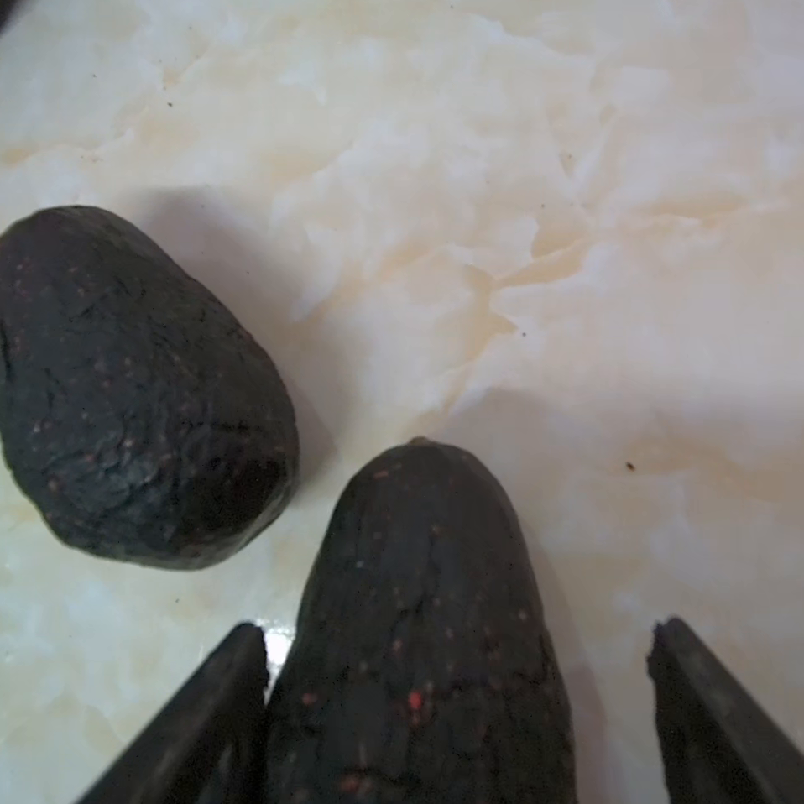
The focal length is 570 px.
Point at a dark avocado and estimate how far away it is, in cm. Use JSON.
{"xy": [139, 395], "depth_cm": 10.7}
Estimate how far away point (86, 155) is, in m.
0.181
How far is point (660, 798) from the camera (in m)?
0.116
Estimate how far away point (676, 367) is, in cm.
12.8
